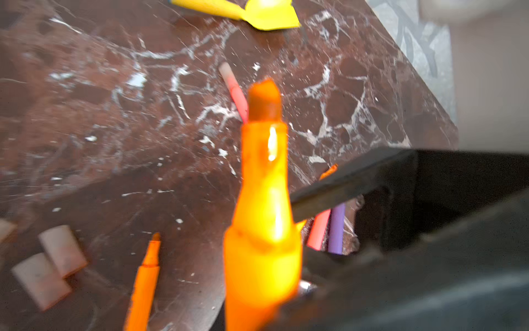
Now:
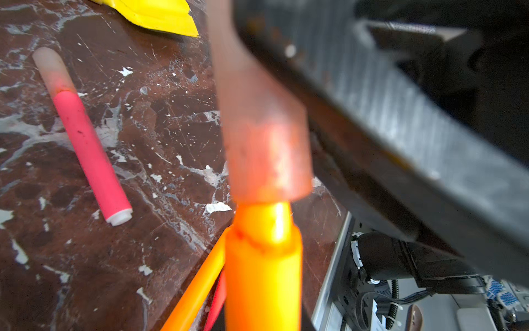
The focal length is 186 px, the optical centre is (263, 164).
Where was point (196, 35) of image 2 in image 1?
[298, 24]
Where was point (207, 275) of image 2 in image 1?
hidden
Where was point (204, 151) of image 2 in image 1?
[305, 119]
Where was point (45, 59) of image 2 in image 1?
[225, 70]
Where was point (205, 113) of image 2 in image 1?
[305, 89]
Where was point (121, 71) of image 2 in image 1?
[254, 67]
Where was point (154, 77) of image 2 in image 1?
[271, 67]
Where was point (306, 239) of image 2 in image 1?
hidden
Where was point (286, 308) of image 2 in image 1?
moved
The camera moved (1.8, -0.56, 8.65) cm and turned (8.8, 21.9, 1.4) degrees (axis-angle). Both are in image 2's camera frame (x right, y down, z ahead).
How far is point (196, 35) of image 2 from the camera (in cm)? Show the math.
In image 1: (298, 24)
Lens distortion: small, but non-square pixels can throw off triangulation
Depth ≈ 25.4 cm
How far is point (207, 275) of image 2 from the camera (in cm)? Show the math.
In image 1: hidden, so can't triangulate
Depth ≈ 14.6 cm
